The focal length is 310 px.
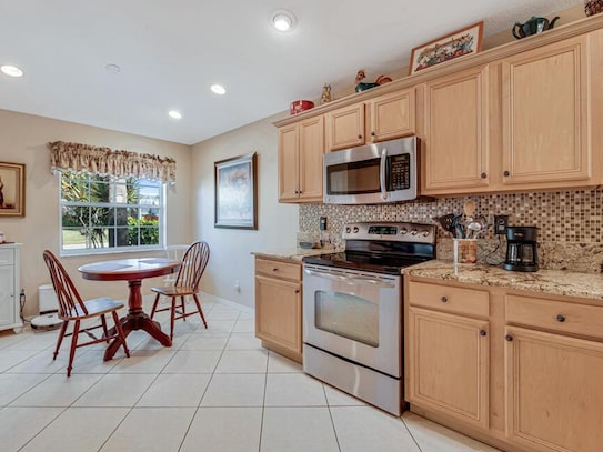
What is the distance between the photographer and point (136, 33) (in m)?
2.18

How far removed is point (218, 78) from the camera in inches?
111

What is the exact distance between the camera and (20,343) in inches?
113

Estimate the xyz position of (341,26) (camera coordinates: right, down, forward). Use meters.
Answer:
(0.27, -1.36, 2.12)

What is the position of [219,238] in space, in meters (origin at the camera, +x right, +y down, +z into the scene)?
(-1.20, 0.17, 4.39)

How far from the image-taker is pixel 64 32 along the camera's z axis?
2142 millimetres

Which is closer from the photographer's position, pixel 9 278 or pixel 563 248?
pixel 563 248

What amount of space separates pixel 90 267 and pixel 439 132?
309 centimetres

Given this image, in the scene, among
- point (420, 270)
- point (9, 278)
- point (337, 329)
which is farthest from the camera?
point (9, 278)

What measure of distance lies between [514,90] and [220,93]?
2.49 m

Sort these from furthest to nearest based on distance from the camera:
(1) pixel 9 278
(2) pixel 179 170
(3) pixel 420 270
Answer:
(2) pixel 179 170
(1) pixel 9 278
(3) pixel 420 270

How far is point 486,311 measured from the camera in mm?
1638

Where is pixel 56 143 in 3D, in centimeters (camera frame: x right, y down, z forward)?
(-292, -98, 350)

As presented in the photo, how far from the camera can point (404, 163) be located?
7.08 feet

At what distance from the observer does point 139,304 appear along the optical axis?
303cm

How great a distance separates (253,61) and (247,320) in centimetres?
276

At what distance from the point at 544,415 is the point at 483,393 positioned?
241 mm

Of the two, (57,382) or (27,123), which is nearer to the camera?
(57,382)

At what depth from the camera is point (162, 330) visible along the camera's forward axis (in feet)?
10.6

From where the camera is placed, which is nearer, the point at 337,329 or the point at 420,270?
the point at 420,270

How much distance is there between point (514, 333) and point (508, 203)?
90cm

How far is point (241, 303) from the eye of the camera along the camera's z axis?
4.07m

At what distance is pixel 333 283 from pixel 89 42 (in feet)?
8.46
